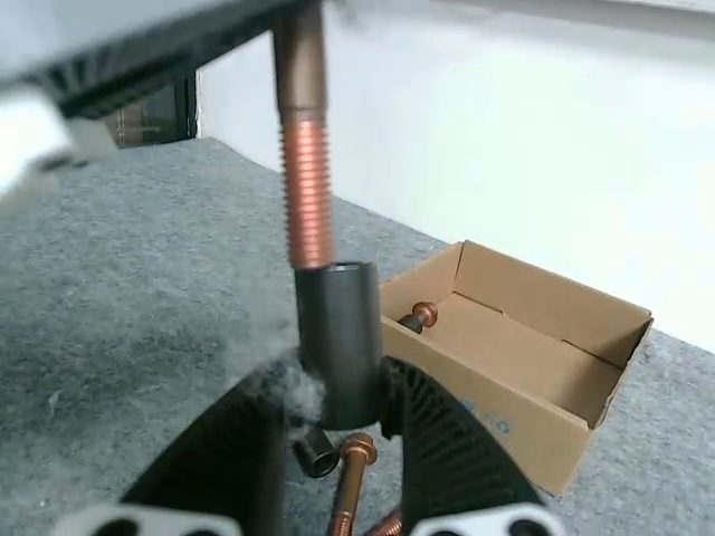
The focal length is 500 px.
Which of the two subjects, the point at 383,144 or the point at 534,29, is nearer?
the point at 534,29

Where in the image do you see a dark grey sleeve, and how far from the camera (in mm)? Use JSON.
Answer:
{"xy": [337, 336], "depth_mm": 111}

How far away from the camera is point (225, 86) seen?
683 millimetres

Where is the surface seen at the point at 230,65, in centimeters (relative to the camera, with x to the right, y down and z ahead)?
(-18.3, -26.7, 66.4)

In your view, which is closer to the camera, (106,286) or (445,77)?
(106,286)

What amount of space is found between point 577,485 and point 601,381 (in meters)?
0.101

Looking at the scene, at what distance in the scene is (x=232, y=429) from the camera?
95mm

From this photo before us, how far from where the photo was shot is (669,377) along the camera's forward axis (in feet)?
1.227

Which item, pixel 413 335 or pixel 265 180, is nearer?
pixel 413 335

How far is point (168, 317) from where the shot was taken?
1.169 feet

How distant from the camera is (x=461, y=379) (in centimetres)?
27.6

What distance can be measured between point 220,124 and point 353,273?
66.7cm

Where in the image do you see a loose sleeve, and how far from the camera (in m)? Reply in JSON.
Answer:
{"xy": [318, 453], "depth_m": 0.252}

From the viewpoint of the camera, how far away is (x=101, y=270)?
39.9cm

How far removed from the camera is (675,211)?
400 millimetres

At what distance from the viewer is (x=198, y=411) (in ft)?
0.936

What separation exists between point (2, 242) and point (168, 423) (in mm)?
260

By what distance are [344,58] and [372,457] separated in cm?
43.1

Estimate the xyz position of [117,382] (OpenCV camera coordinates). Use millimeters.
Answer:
(-148, 67, 297)
